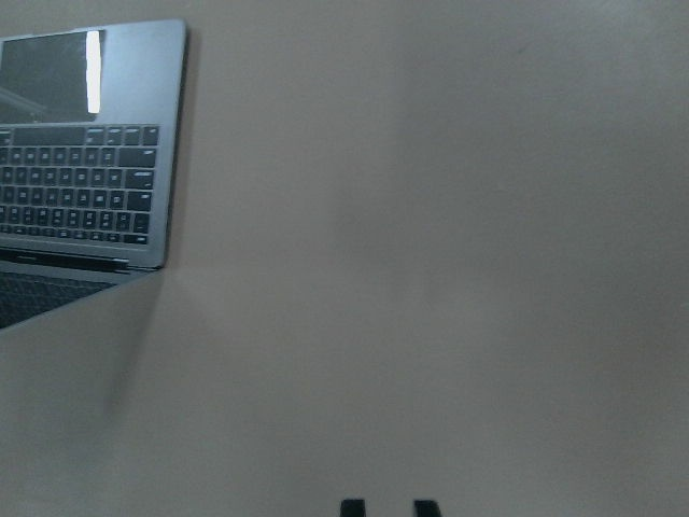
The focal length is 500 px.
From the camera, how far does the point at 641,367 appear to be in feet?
0.970

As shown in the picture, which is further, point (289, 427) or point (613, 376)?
point (289, 427)

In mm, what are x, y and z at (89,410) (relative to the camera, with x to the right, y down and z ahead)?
(-225, 135, 436)

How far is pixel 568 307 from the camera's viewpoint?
31.1 centimetres

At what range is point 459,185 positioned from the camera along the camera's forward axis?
0.340m

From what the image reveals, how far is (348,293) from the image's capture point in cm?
36.2

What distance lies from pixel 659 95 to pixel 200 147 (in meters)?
0.331

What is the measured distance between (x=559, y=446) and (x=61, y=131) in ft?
1.572

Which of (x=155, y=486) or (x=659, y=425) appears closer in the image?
(x=659, y=425)

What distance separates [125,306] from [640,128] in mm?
410

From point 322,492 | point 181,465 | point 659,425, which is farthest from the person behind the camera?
point 181,465

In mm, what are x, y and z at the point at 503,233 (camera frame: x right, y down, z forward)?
(104, -16, 328)

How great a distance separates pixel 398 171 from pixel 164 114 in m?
0.208

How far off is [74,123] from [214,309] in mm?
222

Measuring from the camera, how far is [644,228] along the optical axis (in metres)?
0.300

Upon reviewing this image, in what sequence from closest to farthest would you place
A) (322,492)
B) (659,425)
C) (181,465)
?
(659,425) < (322,492) < (181,465)

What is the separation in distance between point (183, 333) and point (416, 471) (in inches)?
8.29

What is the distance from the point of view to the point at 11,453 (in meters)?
0.465

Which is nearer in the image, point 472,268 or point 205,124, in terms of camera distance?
point 472,268

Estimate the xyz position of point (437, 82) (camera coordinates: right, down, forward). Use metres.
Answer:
(0.064, -0.122, 0.349)

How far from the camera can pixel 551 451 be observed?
1.015 feet

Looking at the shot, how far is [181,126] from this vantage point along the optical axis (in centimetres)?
42.1

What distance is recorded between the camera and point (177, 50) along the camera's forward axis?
0.418m
